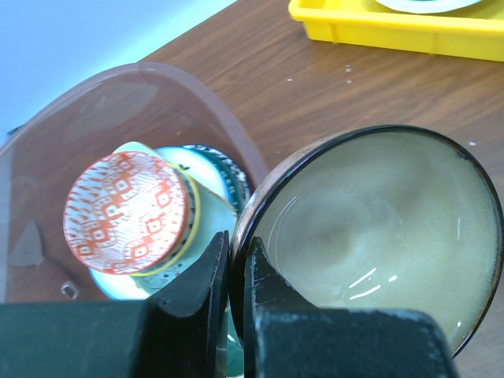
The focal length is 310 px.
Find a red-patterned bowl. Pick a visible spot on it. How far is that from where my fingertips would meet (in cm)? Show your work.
Where the fingertips would meet: pixel (239, 242), depth ≈ 14.8 cm
Red-patterned bowl: pixel (127, 209), depth ≈ 33.2 cm
Forward = object depth - fingertip depth = 33.2 - 14.8 = 18.4 cm
Right of the fingertips ≈ -13.3 cm
Down from the fingertips ≈ -0.5 cm
Distance = √(forward² + right² + down²) = √(18.4² + (-13.3)² + (-0.5)²) = 22.7 cm
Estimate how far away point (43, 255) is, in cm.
51.3
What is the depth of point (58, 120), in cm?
37.3
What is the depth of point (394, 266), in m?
0.17
